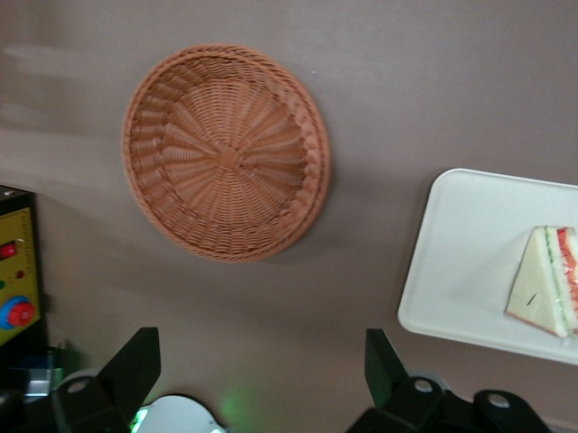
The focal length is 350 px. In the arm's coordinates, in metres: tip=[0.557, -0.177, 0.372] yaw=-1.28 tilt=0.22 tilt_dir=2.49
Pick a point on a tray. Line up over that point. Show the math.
Tray: pixel (461, 262)
Spot straight below the gripper: (322, 192)
Error right in the picture ≈ 0.200 m
Error up in the picture ≈ -0.112 m
Picture right, in the arm's axes = (cos(yaw), sin(yaw)) = (cos(-1.28), sin(-1.28)) = (0.287, -0.958)
Picture up, in the arm's axes = (-sin(yaw), cos(yaw)) = (0.958, 0.287)
Move = error right × picture right + error up × picture up = 0.200 × (0.287, -0.958) + (-0.112) × (0.958, 0.287) = (-0.050, -0.224) m
New position = tip + move = (0.557, -0.177) + (-0.050, -0.224) = (0.507, -0.401) m
Length of the move = √((-0.050)² + (-0.224)²) = 0.230 m
Lined up to begin with (within 0.02 m)? 0.230 ≥ 0.02, so no
